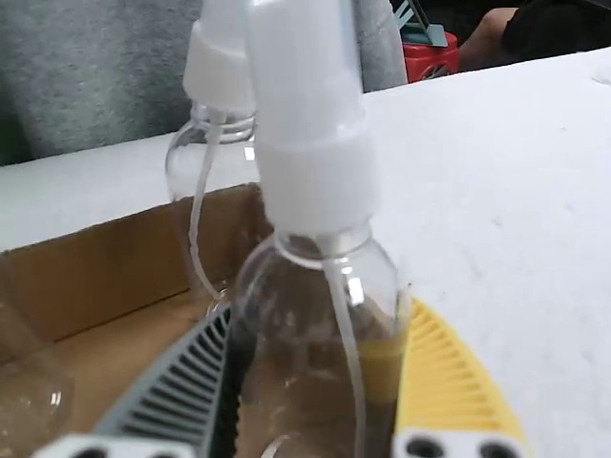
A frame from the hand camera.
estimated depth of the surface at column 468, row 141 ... 33.3 centimetres
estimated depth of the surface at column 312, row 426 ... 10.8 centimetres
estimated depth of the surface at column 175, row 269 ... 21.6 centimetres
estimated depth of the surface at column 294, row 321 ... 9.7 centimetres
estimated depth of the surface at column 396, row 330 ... 10.0 centimetres
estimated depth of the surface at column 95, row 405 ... 17.9 centimetres
